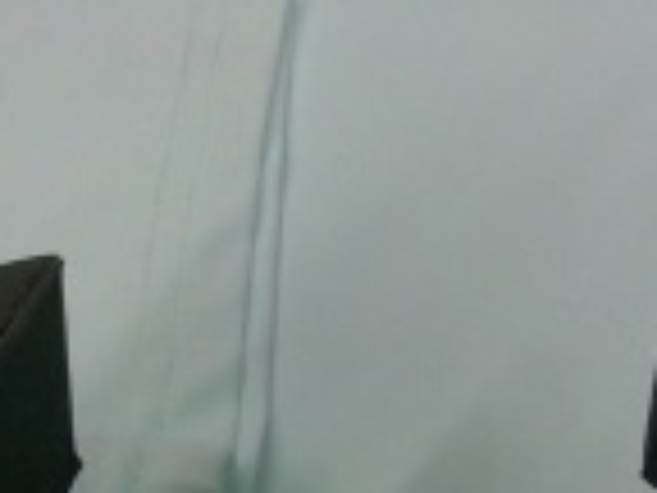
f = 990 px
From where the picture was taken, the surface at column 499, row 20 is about 200 mm away.
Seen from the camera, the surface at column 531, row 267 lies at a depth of 170 mm.
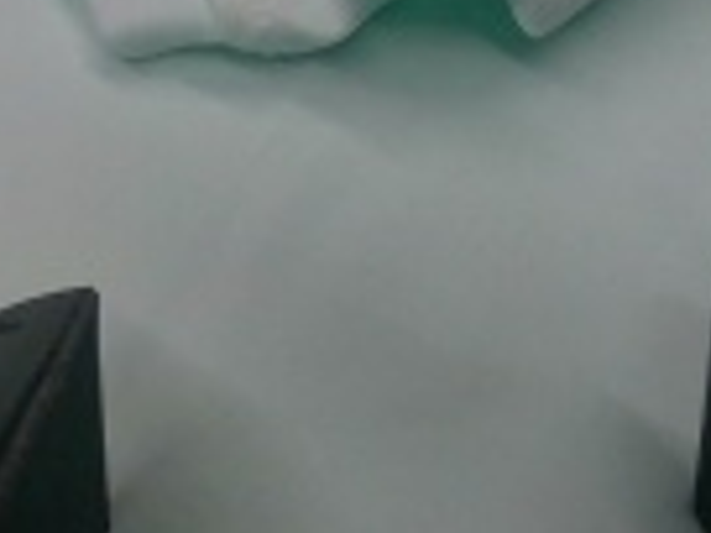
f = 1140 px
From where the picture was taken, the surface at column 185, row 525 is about 106 mm away.
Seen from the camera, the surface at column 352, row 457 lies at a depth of 109 mm.
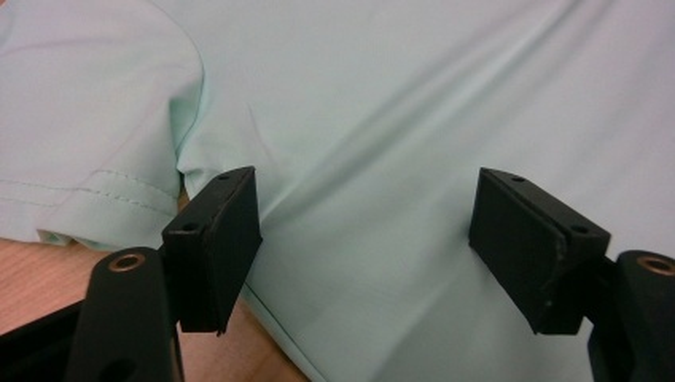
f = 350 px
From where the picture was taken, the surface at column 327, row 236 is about 126 mm away.
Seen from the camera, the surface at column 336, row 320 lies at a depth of 116 mm.
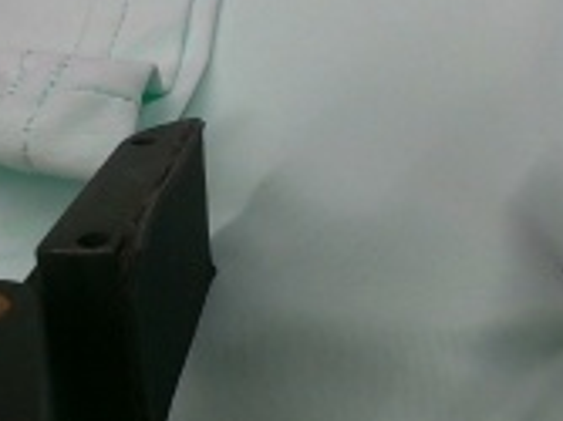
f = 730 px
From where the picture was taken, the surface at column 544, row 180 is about 102 mm away.
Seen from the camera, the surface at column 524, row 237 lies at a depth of 99 mm.
